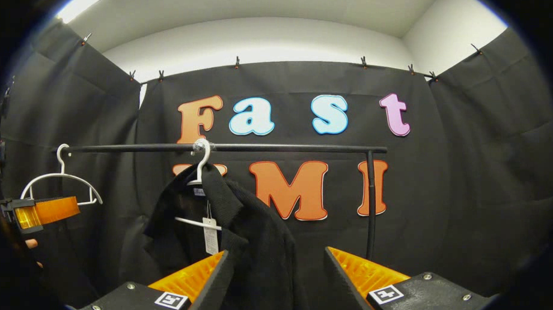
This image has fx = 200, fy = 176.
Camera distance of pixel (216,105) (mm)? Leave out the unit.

1101

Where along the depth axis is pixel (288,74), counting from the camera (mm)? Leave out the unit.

1161

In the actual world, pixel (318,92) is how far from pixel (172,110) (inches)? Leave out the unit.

37.1

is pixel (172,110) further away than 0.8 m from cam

Yes

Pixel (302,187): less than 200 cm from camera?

Yes

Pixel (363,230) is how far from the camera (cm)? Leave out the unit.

85.1

